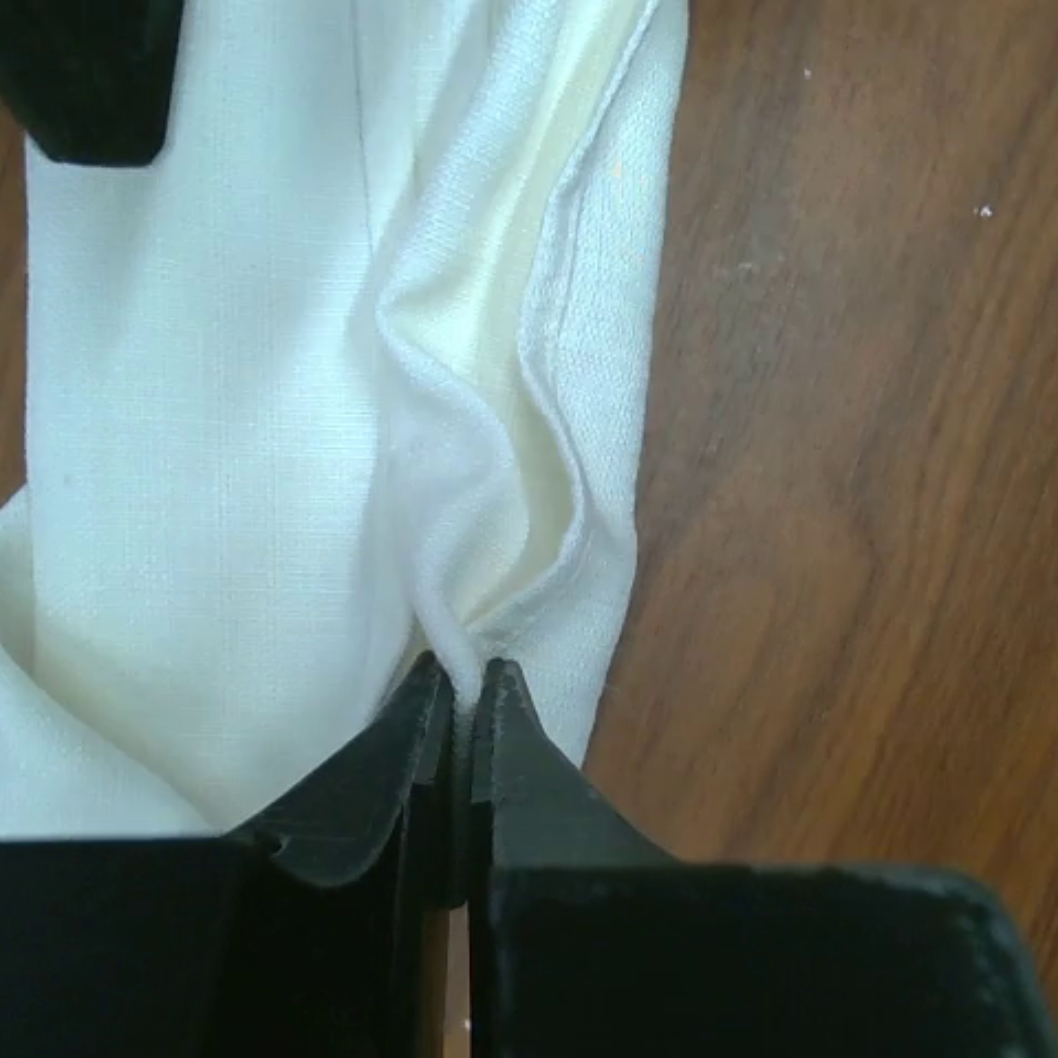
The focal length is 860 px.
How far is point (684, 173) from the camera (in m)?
0.170
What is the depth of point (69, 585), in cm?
15.2
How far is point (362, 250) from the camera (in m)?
0.157
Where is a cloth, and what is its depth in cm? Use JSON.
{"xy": [340, 340], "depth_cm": 15.7}
